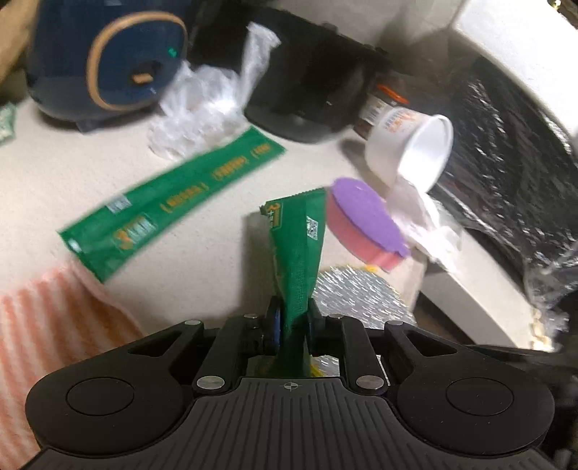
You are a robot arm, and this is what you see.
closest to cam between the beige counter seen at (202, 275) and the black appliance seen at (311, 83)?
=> Should be the beige counter.
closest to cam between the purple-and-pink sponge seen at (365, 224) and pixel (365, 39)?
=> Should be the purple-and-pink sponge seen at (365, 224).
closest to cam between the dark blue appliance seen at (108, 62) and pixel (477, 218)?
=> Should be the dark blue appliance seen at (108, 62).
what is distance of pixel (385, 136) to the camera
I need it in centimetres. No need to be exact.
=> Approximately 32 centimetres.
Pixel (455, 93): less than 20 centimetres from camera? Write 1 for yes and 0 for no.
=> 0
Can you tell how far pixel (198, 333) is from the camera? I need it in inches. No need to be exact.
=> Maybe 3 inches.
